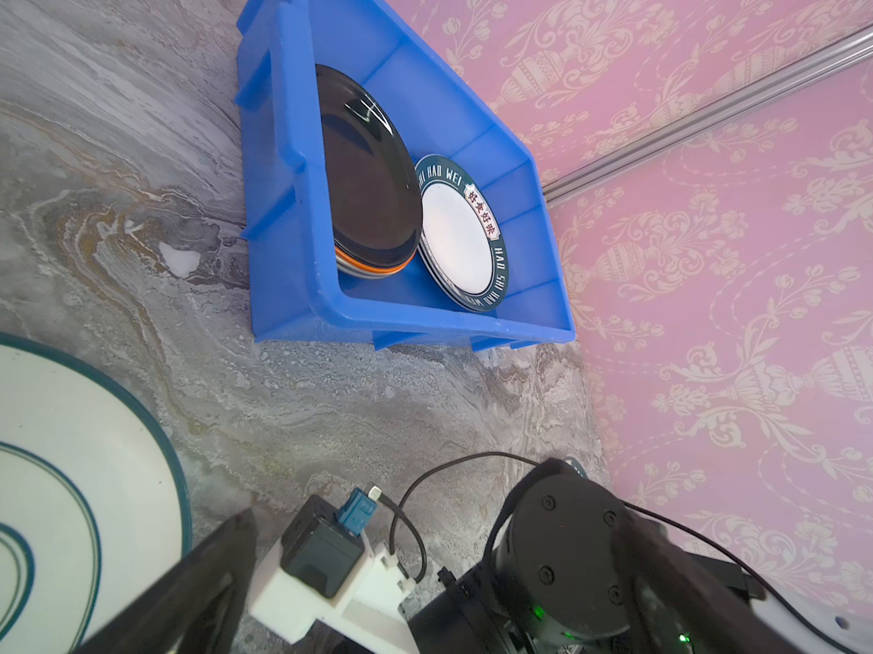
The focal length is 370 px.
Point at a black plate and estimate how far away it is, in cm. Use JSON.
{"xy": [374, 187], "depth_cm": 31.1}
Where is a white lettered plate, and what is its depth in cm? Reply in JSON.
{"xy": [53, 507], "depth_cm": 15.3}
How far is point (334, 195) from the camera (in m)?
0.269
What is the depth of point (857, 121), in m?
0.596
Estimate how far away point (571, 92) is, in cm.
62.0
